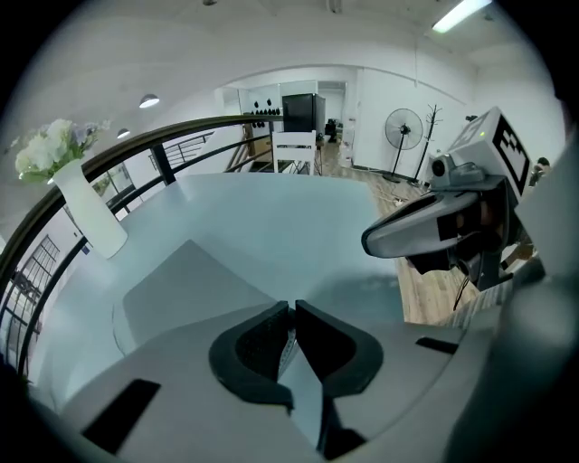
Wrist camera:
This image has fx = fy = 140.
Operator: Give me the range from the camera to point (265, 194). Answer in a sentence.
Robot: It's roughly 0.33 m from the lens.
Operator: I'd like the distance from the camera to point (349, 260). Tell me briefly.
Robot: 0.18 m from the camera.
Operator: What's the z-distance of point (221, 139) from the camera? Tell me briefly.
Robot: Roughly 2.27 m.
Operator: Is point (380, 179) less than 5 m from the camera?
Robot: yes
